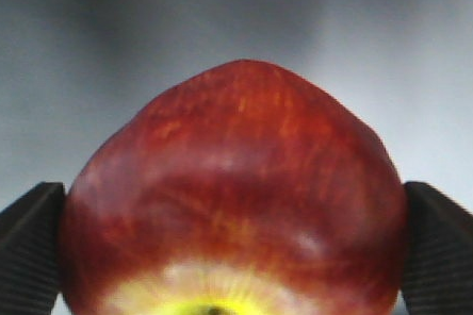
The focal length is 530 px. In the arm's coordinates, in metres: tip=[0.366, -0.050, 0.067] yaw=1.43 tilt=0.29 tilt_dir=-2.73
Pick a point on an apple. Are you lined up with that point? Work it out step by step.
Apple: at (233, 160)
Going straight down, the gripper lands at: (240, 225)
Offset right in the picture ≈ 0.002 m
Offset up in the picture ≈ 0.021 m
Picture right, in the arm's axes = (cos(yaw), sin(yaw)) = (cos(1.43), sin(1.43)) = (0.140, 0.990)
Picture up, in the arm's axes = (-sin(yaw), cos(yaw)) = (-0.990, 0.140)
Move = offset right × picture right + offset up × picture up = 0.002 × (0.140, 0.990) + 0.021 × (-0.990, 0.140) = (-0.021, 0.005) m
New position = tip + move = (0.366, -0.050) + (-0.021, 0.005) = (0.345, -0.045) m
Distance to move = √((-0.021)² + 0.005²) = 0.022 m
Lined up (within 0.02 m)? 0.022 ≥ 0.02, so no
